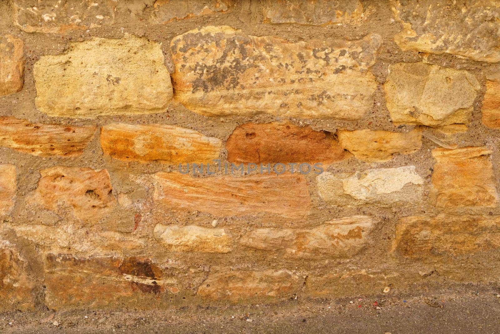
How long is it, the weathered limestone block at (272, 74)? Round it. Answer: Approx. 0.5 metres
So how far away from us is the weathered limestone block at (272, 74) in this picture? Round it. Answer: Approx. 1.6 metres
